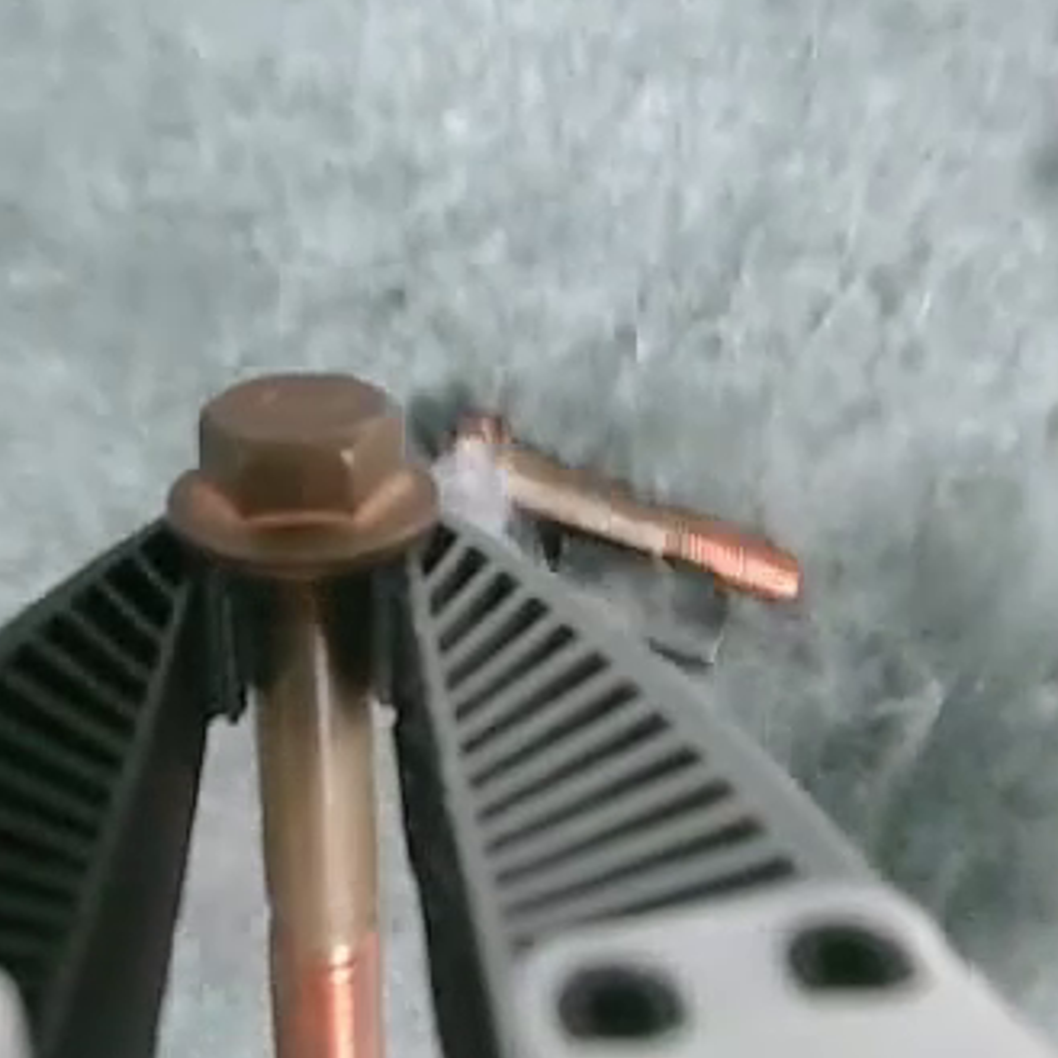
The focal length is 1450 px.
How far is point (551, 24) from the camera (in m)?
0.269
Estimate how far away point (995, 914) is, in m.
0.273
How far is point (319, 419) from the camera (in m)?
0.121
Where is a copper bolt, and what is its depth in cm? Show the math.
Pixel: (551, 490)
Edges: (498, 459), (796, 595)
Size in pixels = sqrt((796 - 498)**2 + (595 - 459)**2) = 328 px
Physical size ~ 6.0 cm
Depth = focal length * physical size / size in pixels = 1450 * 6.0 / 328 = 26.5 cm
